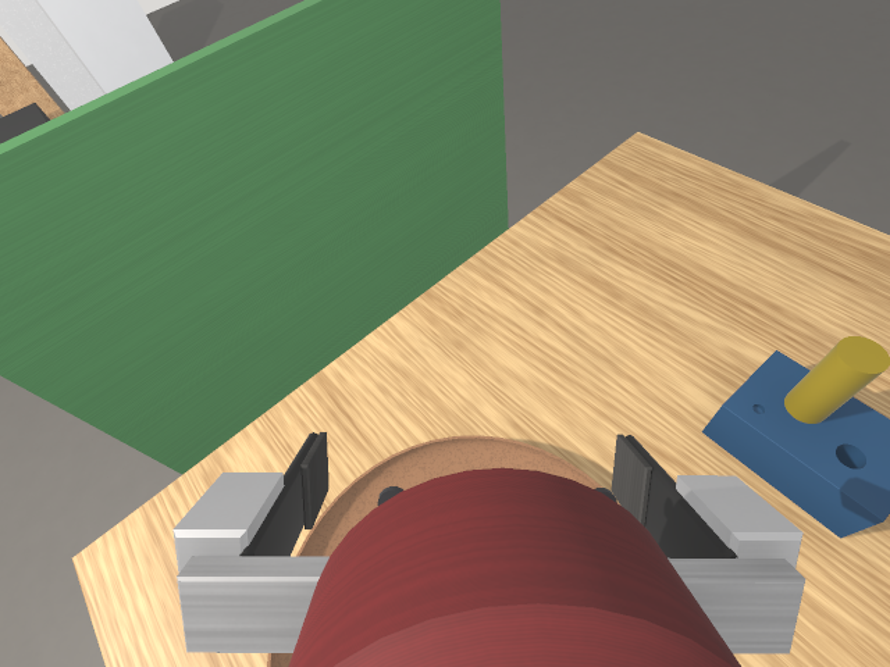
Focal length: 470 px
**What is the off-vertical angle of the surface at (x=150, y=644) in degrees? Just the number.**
90

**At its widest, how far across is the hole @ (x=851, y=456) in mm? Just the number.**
17

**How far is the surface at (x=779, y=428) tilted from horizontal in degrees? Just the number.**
0

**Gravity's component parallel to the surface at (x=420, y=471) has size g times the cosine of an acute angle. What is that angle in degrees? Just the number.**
68

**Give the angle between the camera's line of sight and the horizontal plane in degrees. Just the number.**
54

